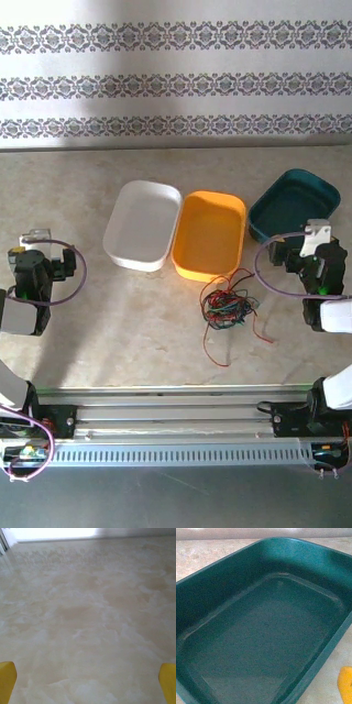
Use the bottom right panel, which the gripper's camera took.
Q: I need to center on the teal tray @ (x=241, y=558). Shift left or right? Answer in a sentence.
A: For alignment with the teal tray @ (x=241, y=558), the direction of travel is left.
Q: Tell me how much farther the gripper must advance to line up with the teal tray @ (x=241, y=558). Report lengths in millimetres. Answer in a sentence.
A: Projected onto the approach axis, the distance from the fingertips to the teal tray @ (x=241, y=558) comes to 184 millimetres.
